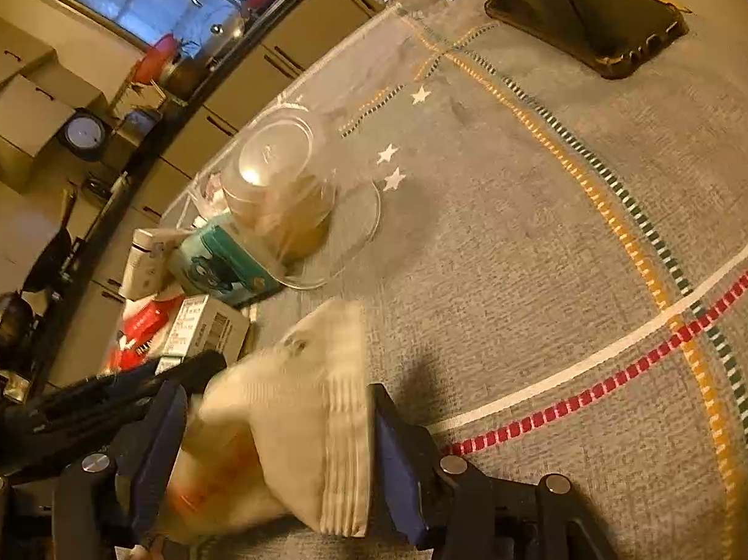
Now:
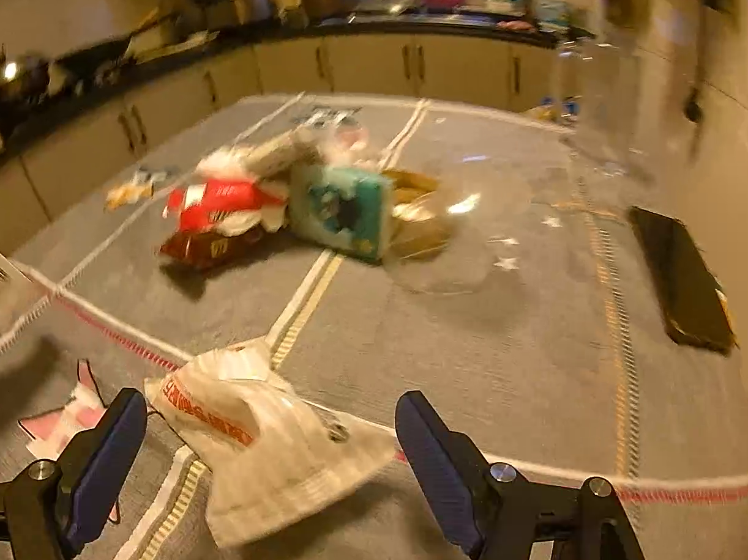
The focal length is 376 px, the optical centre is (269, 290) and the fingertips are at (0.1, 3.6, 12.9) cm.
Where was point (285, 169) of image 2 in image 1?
[163, 272]
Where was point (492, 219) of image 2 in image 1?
[363, 148]
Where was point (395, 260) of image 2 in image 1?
[294, 270]
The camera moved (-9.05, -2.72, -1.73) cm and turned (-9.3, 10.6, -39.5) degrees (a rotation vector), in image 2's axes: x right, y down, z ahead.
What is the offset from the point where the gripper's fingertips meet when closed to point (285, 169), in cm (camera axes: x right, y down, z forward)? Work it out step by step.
Match in image 1: (163, 272)
Lens distortion: small
With the camera's turn undone = (163, 272) rotated by (9.3, -10.6, 39.5) degrees = (145, 116)
Disparity in x = 145 - 285 = -140 px
Pixels from centre = 145 - 269 = -124 px
Depth = (focal length × move right - pixels from centre × move ahead) / disparity = (376 × (-9.05) - (-124) × (-1.73)) / (-140) = (-3402.8 - 214.52) / (-140) = -3617.32 / (-140) = 25.8 cm
Right of the camera ≈ 1.2 cm
Down from the camera ≈ -8.7 cm
From the fingertips = (right, down, depth) - fingertips = (1.2, -8.7, 25.8) - (0.1, 3.6, 12.9) = (1.1, -12.3, 12.9) cm
Between the fingers? no
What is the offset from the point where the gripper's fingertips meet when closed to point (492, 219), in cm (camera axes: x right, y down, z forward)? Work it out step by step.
Match in image 1: (363, 148)
Lens distortion: too large to triangulate
Estimated depth ≈ 25.7 cm
Right of the camera ≈ 17.7 cm
Down from the camera ≈ -5.7 cm
From the fingertips = (right, down, depth) - fingertips = (17.7, -5.7, 25.7) - (0.1, 3.6, 12.9) = (17.6, -9.3, 12.8) cm
Between the fingers? no
